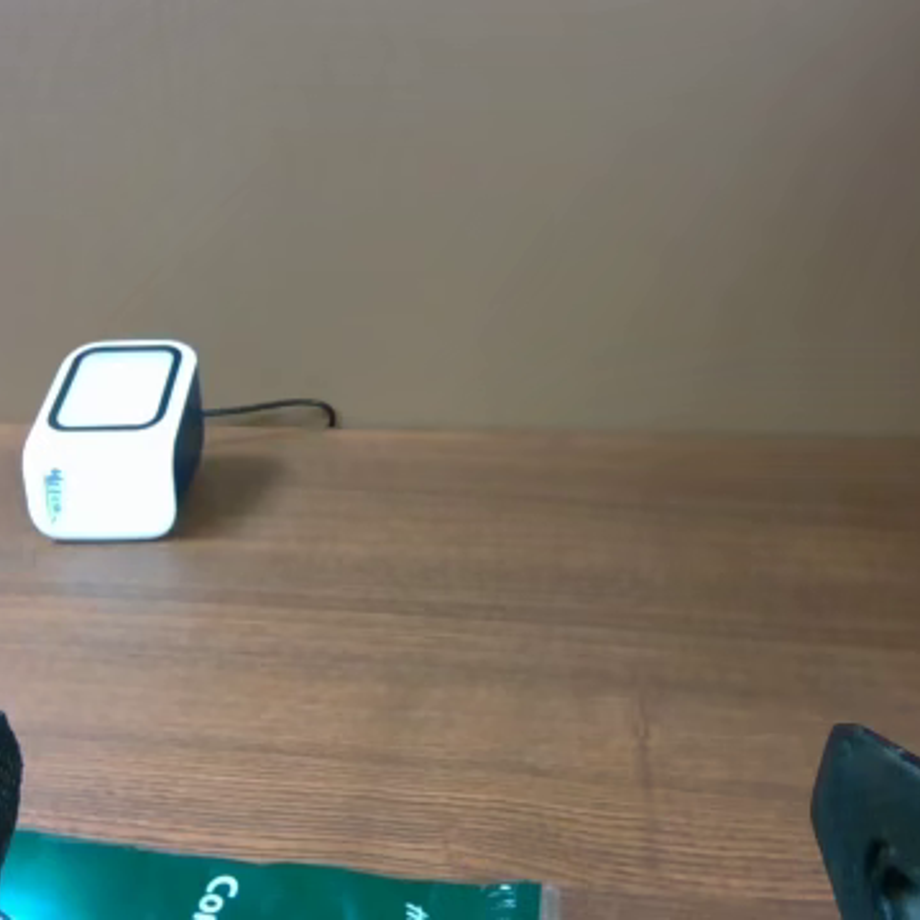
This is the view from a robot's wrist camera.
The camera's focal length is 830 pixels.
### If we only count the gripper's forward direction, how far is the green glove package from the fingertips?
12.2 cm

### need to line up on the green glove package, how much each way
11.5 cm left, 17.6 cm down

